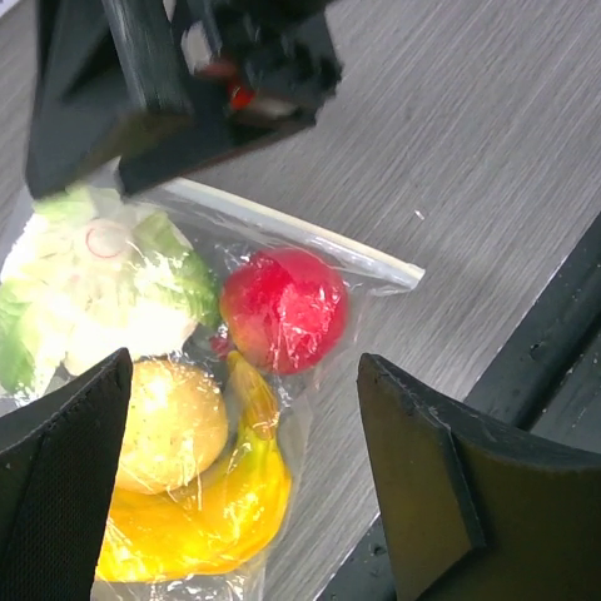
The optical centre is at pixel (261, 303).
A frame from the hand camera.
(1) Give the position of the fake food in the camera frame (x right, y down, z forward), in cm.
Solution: (1.2, 0.3, 26.1)
